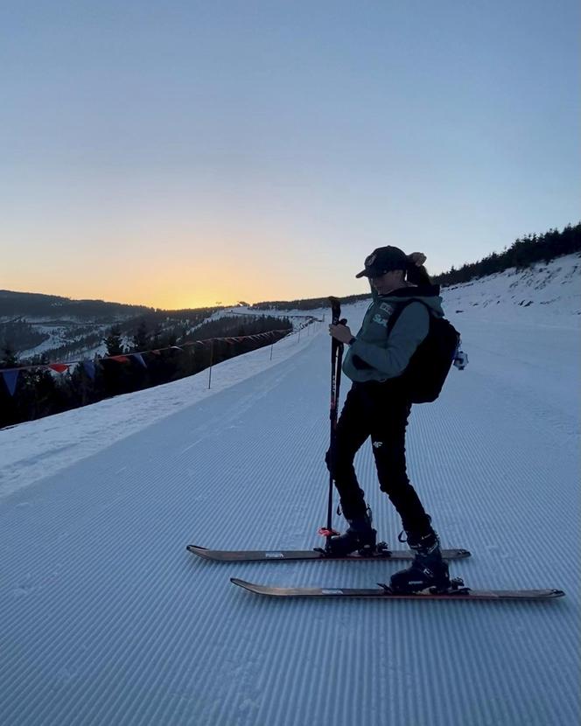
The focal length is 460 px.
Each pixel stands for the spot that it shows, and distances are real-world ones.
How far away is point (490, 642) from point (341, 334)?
1.75 meters

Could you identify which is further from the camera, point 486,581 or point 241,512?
point 241,512

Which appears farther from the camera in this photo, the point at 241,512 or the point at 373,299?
the point at 241,512

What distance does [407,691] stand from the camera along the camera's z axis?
1980 millimetres

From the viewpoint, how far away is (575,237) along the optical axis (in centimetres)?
3603

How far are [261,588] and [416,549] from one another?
0.92 meters

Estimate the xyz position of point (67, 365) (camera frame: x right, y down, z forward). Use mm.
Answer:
(-4896, 48, 10070)

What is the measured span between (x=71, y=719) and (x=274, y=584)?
1.23 m

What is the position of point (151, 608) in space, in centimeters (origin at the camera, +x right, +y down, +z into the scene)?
(-78, 137, 256)

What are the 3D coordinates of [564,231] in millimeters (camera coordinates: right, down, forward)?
(23635, -11346, 39469)

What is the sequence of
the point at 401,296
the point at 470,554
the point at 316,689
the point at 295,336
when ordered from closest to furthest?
the point at 316,689 < the point at 401,296 < the point at 470,554 < the point at 295,336

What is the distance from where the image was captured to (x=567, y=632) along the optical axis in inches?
91.5

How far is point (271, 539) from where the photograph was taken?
3363mm

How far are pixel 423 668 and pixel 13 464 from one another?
16.1 feet

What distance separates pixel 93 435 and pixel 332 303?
15.8 feet

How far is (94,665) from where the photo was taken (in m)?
2.14

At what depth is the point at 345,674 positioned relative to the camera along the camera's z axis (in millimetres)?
2082

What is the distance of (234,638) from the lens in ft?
7.61

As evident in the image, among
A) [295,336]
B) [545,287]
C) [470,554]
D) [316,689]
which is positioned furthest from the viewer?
[295,336]

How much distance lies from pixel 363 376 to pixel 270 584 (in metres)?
1.39

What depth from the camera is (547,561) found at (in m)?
2.99

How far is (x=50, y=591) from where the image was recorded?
2.69 meters

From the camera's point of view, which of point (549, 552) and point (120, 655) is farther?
point (549, 552)
